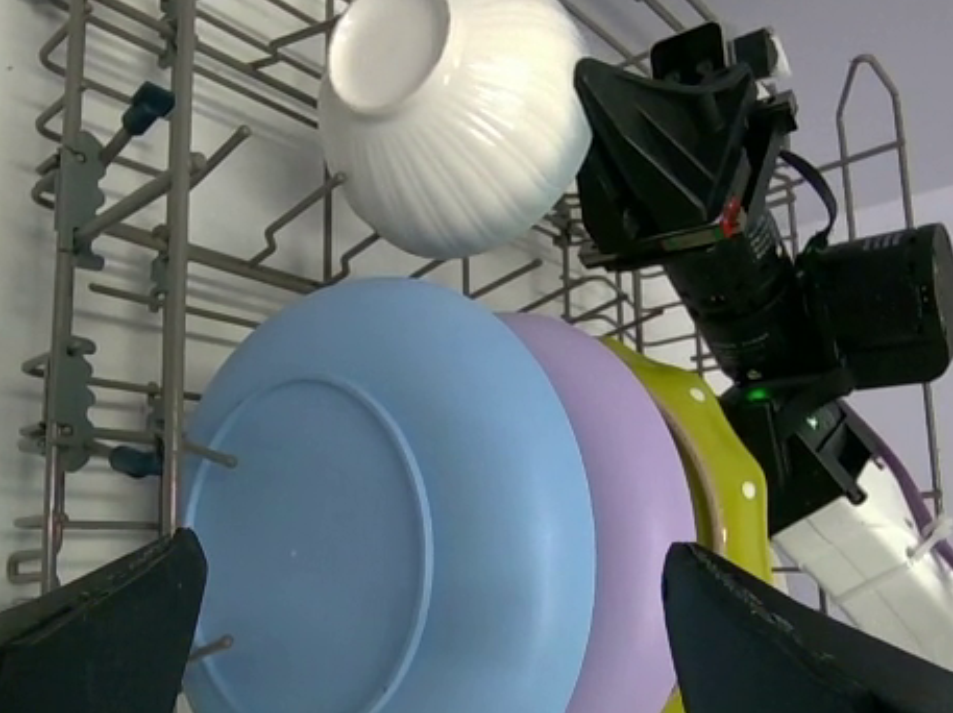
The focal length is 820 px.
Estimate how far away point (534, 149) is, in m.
0.30
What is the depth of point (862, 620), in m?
0.43
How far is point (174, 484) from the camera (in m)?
0.22
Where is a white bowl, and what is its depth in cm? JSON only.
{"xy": [453, 121], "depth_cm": 29.2}
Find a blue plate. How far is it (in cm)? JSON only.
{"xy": [397, 532], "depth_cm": 23.8}
